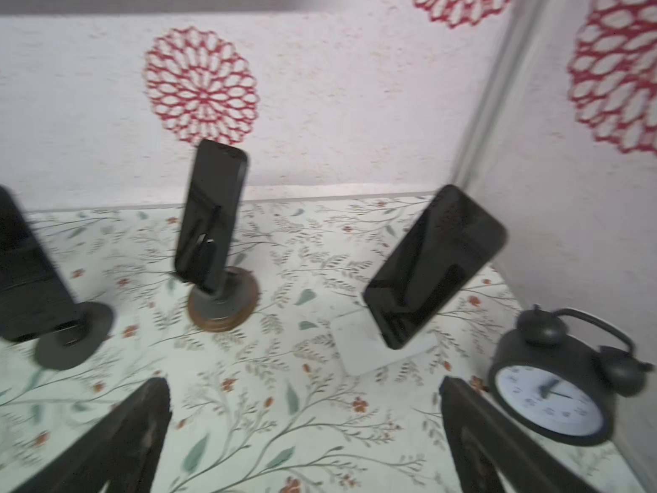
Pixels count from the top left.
Splitting the picture with one vertical line so the clock and the dark phone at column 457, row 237 land on different sides, which side gets the dark phone: left or right? Format: JSON
Answer: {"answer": "left"}
If the dark phone had been mistakenly moved to exactly where the clock is, which way would it need to go back in the image, right or left? Format: JSON
Answer: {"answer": "left"}
A horizontal line sweeps up the photo from the bottom edge. Which of the dark phone or the clock does it touch first? Format: JSON
Answer: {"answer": "the clock"}
